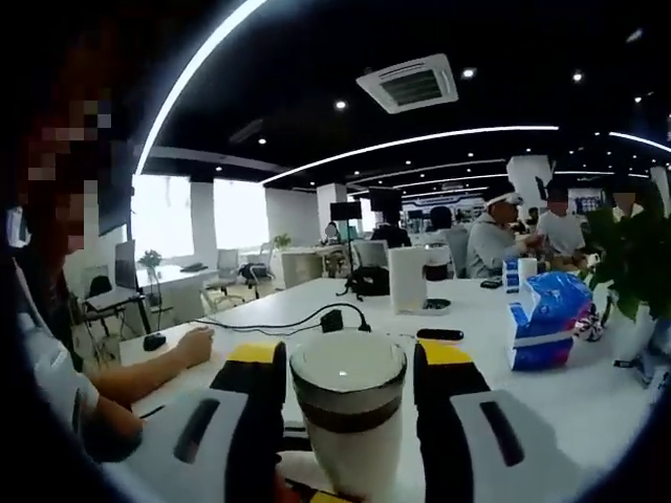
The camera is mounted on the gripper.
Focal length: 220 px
Now find how far pixel (x=340, y=306) is from the lid at (x=347, y=369). (Unit: inches) No need to be exact. Use a full sentence.

The lid at (x=347, y=369) and pixel (x=340, y=306) sit about 30 in from each other.

Now find how far pixel (x=306, y=337) is from pixel (x=320, y=292). (Unit: inches) No need to be exact. Tell me briefly.

Pixel (x=320, y=292) and pixel (x=306, y=337) sit about 20 in from each other.

Now find how far pixel (x=448, y=188) is from pixel (x=431, y=74). (Unit: inches) No need to be exact. Tell me briefly.

Pixel (x=431, y=74) and pixel (x=448, y=188) sit about 167 in from each other.

Now find how far pixel (x=324, y=289) is from pixel (x=261, y=309). (Unit: inches) No need to be exact. Tell me briefly.

Pixel (x=261, y=309) and pixel (x=324, y=289) sit about 14 in from each other.

The lid at (x=347, y=369) and pixel (x=320, y=292): which one is nearer to the camera? Use a full sentence.

Comparing the lid at (x=347, y=369) and pixel (x=320, y=292), the smaller distance from the camera belongs to the lid at (x=347, y=369).

Can you tell how far pixel (x=261, y=309) is from the camera? (Unit: inches) No need to be exact. Tell me briefly.

The depth of pixel (x=261, y=309) is 33 in.

Range to pixel (x=448, y=188)? (Unit: inches) No need to be exact. Tell me briefly.

From the lens, pixel (x=448, y=188) is about 218 in away.

Which one is farther, camera-wise: pixel (x=431, y=74) or pixel (x=306, y=337)? Use a full sentence.

Given pixel (x=431, y=74) and pixel (x=306, y=337), the farther one from the lens is pixel (x=431, y=74).

